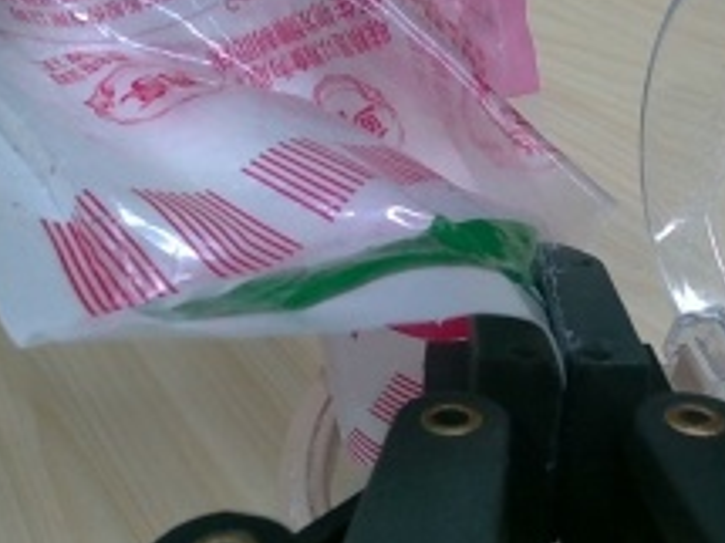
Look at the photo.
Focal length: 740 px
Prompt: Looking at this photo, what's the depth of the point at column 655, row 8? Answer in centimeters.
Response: 37.3 centimeters

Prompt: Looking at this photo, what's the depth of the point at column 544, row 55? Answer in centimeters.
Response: 36.4 centimeters

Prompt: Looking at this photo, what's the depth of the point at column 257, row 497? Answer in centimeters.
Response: 24.9 centimeters

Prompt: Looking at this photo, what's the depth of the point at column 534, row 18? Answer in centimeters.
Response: 38.6 centimeters

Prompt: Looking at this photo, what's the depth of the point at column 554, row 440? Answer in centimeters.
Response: 8.0 centimeters

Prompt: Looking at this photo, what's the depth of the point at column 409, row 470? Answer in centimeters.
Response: 6.6 centimeters

